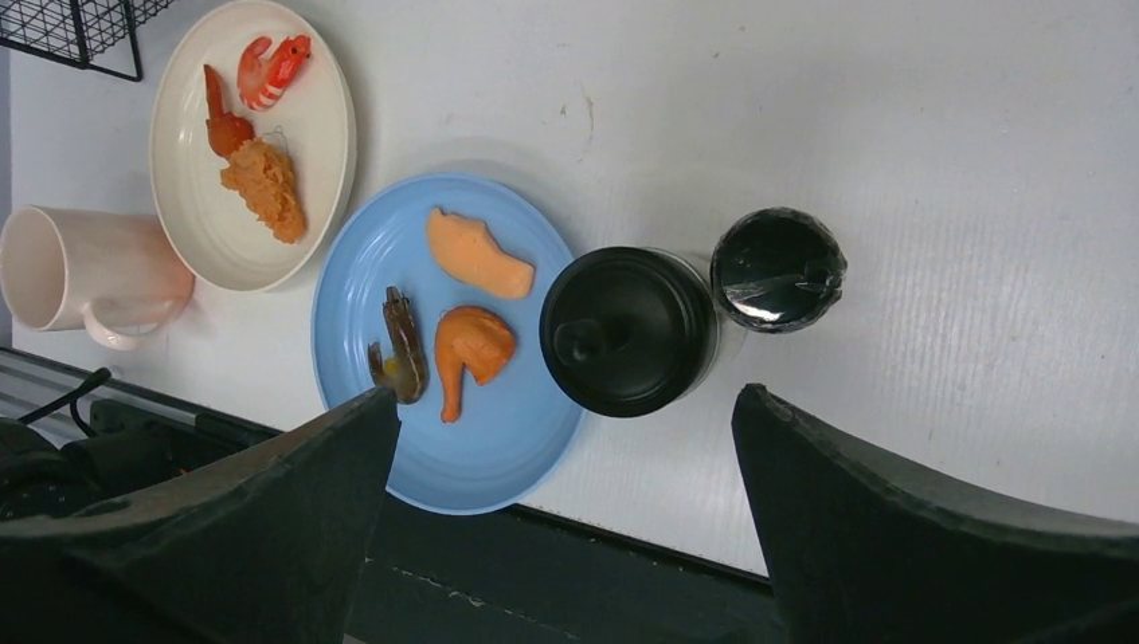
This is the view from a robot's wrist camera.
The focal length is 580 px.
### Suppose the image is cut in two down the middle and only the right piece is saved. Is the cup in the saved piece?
No

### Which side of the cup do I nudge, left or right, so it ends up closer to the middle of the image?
Left

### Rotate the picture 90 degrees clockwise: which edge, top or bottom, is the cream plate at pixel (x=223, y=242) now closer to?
Top

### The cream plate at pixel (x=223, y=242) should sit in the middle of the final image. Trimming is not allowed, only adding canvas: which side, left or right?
Left

